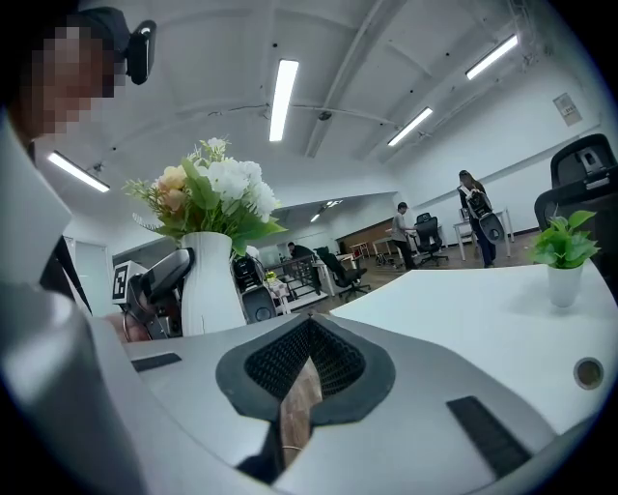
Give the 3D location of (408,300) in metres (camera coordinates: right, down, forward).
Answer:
(0.530, 0.296, 0.642)

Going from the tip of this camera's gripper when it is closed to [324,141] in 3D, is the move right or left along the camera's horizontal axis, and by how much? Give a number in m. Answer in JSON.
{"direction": "right", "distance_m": 0.374}

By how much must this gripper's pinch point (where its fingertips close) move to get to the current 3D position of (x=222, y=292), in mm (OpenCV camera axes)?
(-110, 14, 71)

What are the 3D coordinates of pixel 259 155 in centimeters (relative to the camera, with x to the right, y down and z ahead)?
(-100.7, -184.6, 267.2)

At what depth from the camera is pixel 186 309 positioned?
5.86 inches

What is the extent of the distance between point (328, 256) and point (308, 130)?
7.826ft

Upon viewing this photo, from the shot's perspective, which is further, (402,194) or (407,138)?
(402,194)

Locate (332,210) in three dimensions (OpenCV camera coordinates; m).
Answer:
(0.876, -1.172, 4.963)

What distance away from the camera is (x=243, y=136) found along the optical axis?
210.9 centimetres

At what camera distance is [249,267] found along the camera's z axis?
4.324 feet

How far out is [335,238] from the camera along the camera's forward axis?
492.5 cm

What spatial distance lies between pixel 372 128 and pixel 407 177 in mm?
1927

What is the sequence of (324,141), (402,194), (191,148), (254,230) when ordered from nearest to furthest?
(254,230)
(191,148)
(324,141)
(402,194)

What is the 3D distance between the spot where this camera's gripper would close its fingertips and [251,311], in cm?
126.6

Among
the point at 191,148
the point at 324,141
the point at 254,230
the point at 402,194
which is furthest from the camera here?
the point at 402,194

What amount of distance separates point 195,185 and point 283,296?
166.5 centimetres

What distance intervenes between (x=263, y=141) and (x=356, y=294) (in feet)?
11.24

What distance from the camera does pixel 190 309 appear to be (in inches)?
5.85

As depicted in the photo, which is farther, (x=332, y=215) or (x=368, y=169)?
(x=332, y=215)

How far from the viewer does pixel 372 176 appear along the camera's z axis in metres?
3.55

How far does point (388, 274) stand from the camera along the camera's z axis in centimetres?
311.9

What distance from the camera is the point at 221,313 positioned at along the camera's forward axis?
0.533 feet

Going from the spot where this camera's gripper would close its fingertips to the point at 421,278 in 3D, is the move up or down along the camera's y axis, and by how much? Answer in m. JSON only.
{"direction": "down", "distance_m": 0.183}

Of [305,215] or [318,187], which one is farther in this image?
[305,215]

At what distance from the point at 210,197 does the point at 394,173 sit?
5058 mm

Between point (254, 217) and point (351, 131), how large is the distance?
133.97 inches

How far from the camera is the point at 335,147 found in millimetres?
2961
